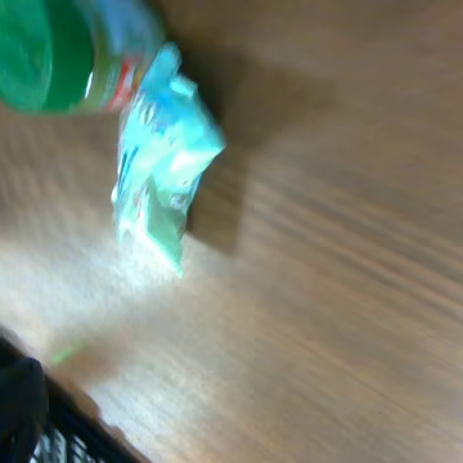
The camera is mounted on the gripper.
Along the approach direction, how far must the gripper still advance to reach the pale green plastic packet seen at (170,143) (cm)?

15.7 cm.

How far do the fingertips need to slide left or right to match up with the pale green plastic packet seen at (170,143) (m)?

Left: 0.045 m.

